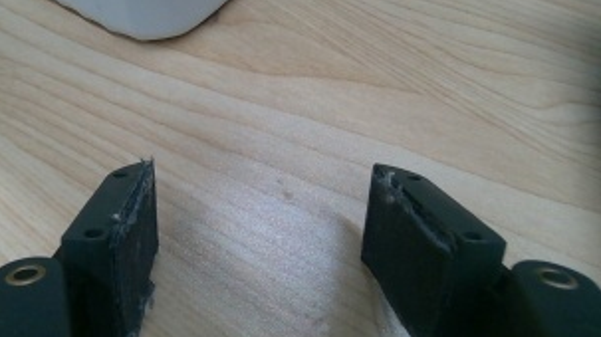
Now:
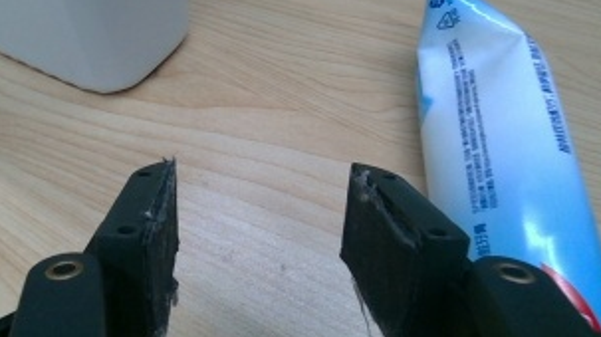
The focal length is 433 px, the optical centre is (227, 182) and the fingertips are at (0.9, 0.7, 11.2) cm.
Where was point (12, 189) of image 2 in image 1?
[1, 174]
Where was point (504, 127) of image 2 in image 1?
out of view
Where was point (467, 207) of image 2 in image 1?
out of view
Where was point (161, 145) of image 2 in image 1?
[223, 128]
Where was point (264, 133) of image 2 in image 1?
[373, 124]
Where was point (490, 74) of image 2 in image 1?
out of view
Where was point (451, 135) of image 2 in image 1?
out of view
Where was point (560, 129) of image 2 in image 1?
out of view
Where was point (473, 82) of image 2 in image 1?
out of view
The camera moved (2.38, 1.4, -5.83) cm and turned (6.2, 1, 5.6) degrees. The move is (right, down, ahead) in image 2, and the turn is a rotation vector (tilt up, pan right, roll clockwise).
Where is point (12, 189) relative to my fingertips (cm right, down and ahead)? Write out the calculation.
Same point in image 1: (1, 174)
Lens distortion: small
Without the rotation = (1, 174) rotated by (-6.2, -1, -5.6) degrees = (-8, 244)
Disparity in y = 244 - 189 = 55 px
Pixels from centre = 244 - 182 = 62 px
Depth = (focal length · move down - pixels from centre · move ahead) / disparity = (433 · 1.4 - 62 · (-5.83)) / 55 = (606.2 - (-361.46)) / 55 = 967.66 / 55 = 17.6 cm
Right of the camera = (x - centre x) · depth / focal length = (12 - 227) · 17.6 / 433 = -8.7 cm
Down from the camera = (y - centre y) · depth / focal length = (189 - 182) · 17.6 / 433 = 0.3 cm
From the fingertips = (right, down, depth) - fingertips = (-8.7, 0.3, 17.6) - (0.9, 0.7, 11.2) = (-9.6, -0.4, 6.4) cm
Between the fingers? no
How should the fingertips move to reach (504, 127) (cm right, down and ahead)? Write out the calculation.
Same point in image 1: out of view, so can't triangulate
Depth ≈ 13.7 cm
Right of the camera = (x - centre x) · depth / focal length = (504 - 227) · 13.7 / 433 = 8.8 cm
Down from the camera = (y - centre y) · depth / focal length = (127 - 182) · 13.7 / 433 = -1.7 cm
From the fingertips = (right, down, depth) - fingertips = (8.8, -1.7, 13.7) - (0.9, 0.7, 11.2) = (7.9, -2.4, 2.5) cm
Between the fingers? no
